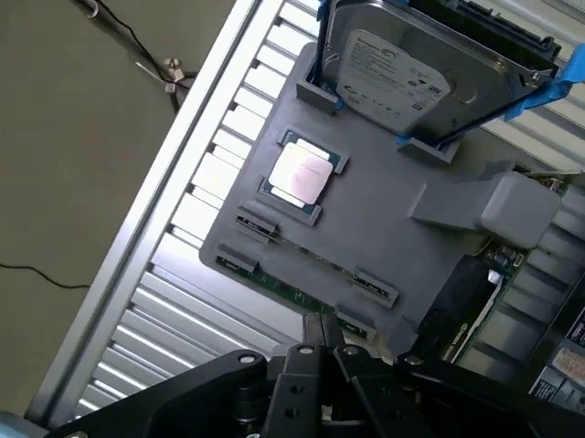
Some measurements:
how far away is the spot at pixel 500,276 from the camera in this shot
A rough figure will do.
Looks like 23 cm.

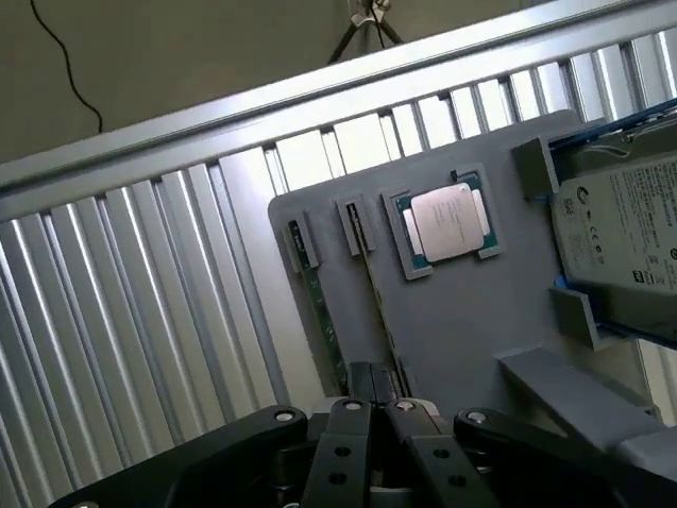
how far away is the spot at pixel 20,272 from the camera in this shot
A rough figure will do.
Looks like 29 cm.

